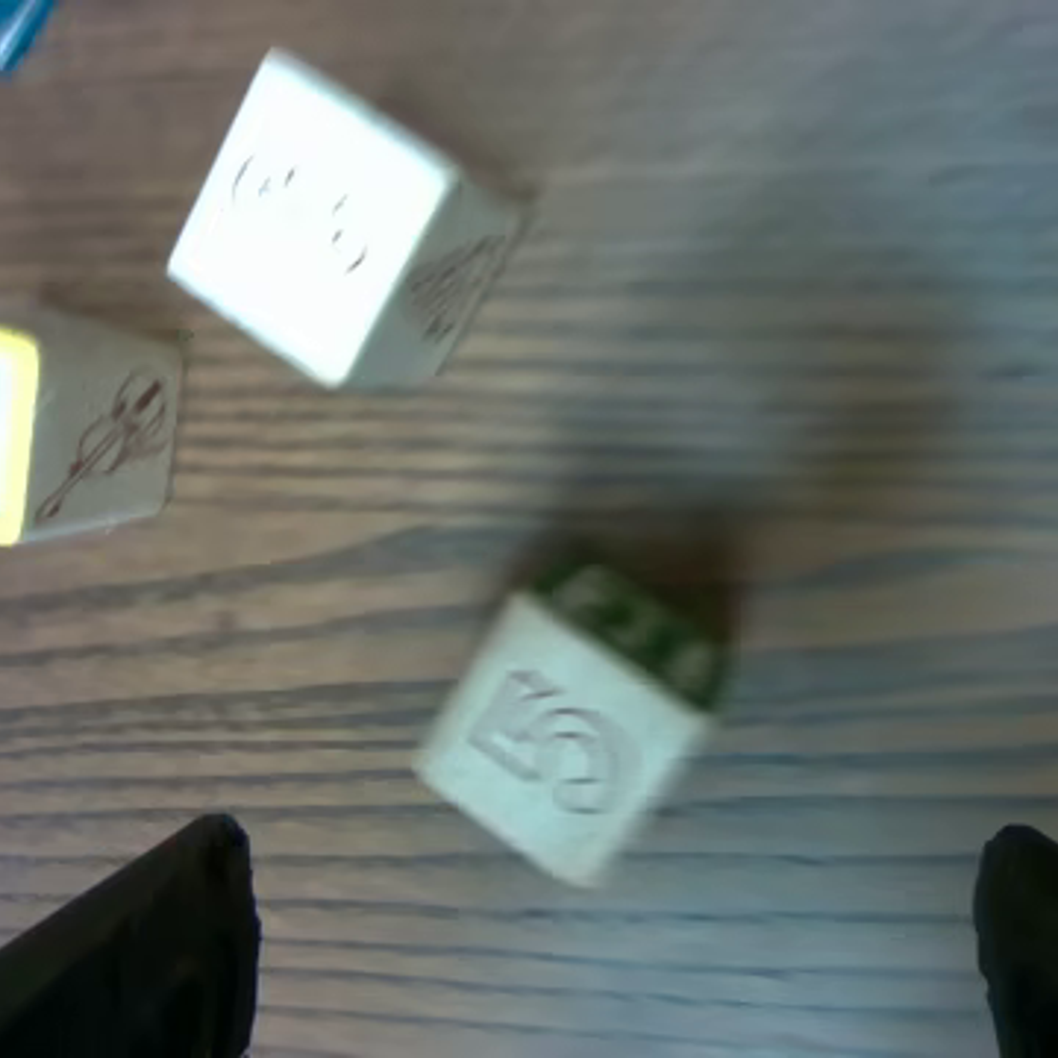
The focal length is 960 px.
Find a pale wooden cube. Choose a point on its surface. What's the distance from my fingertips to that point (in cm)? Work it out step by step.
Where the fingertips would meet: pixel (635, 874), depth ≈ 9.5 cm
Pale wooden cube: pixel (342, 248), depth ≈ 11.8 cm
Forward = object depth − fingertip depth = 11.8 − 9.5 = 2.3 cm
Right of the fingertips ≈ -3.6 cm
Down from the fingertips ≈ -6.9 cm
Distance = √(forward² + right² + down²) = √(2.3² + (-3.6)² + (-6.9)²) = 8.1 cm
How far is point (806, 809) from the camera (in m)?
0.148
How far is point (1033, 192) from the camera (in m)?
0.128
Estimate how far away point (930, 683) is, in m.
0.141
